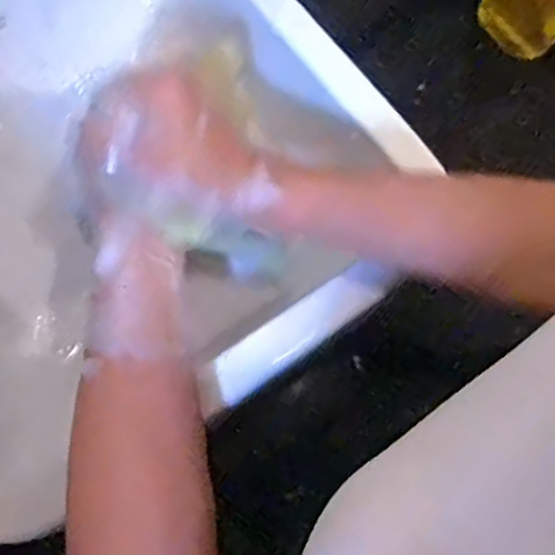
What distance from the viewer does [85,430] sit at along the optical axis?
31.2 centimetres

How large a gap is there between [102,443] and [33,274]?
261 mm

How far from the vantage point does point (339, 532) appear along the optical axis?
0.250m

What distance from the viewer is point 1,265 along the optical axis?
1.684 ft

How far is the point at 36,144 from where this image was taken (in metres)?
0.546

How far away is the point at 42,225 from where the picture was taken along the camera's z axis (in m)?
0.541

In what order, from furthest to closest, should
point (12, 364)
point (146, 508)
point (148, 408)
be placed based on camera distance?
1. point (12, 364)
2. point (148, 408)
3. point (146, 508)

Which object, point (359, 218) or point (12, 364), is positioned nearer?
point (359, 218)

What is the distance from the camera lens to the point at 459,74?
0.764 metres

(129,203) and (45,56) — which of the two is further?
(45,56)

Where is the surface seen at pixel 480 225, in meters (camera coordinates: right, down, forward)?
(0.106, -0.028, 0.355)

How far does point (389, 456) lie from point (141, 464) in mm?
118

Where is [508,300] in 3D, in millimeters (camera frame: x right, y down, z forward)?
(120, 12, 356)

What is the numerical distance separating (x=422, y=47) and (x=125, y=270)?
54.7 cm

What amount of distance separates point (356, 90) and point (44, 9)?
0.278 m

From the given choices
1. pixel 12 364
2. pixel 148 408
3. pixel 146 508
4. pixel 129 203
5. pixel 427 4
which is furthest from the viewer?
pixel 427 4

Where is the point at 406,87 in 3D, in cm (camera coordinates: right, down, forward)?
(15.1, -22.7, 78.2)

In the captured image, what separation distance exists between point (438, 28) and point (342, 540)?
650 mm

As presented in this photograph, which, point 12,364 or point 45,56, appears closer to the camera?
point 12,364

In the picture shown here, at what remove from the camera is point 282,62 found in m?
0.499

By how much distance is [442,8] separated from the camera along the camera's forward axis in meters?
0.738

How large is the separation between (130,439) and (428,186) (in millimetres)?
205

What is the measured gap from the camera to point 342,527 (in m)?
0.250
